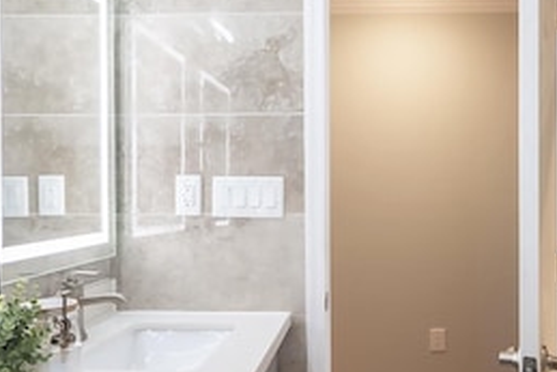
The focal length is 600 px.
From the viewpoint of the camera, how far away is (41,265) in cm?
156

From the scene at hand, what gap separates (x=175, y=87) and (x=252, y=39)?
0.28 meters

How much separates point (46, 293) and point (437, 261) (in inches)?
90.2

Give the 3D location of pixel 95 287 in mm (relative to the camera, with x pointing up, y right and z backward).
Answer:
(-299, -522, -1824)

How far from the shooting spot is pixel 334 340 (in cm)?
343

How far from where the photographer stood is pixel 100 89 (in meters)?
1.86

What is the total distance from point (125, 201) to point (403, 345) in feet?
6.72

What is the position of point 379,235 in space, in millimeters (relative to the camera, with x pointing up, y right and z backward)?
(-286, 590, -3370)

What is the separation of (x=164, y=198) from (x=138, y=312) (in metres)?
0.36

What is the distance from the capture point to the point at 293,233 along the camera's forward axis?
6.03ft

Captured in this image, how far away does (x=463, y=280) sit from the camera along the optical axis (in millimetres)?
3286

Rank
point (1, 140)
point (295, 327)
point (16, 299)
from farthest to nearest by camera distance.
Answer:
1. point (295, 327)
2. point (1, 140)
3. point (16, 299)

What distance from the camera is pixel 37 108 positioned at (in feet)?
5.16

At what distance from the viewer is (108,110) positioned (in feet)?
6.25

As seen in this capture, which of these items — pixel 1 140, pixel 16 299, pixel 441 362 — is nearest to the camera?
pixel 16 299

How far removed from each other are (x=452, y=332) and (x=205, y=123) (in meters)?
2.13

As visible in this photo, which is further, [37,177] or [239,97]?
[239,97]

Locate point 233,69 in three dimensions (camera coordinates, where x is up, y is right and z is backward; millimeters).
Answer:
(353, -127, -1880)

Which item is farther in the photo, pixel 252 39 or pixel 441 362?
pixel 441 362

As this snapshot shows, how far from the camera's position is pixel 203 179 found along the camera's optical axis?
1.89 meters

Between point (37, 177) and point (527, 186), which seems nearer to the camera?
point (527, 186)

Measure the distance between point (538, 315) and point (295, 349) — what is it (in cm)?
92

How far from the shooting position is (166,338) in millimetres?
1759
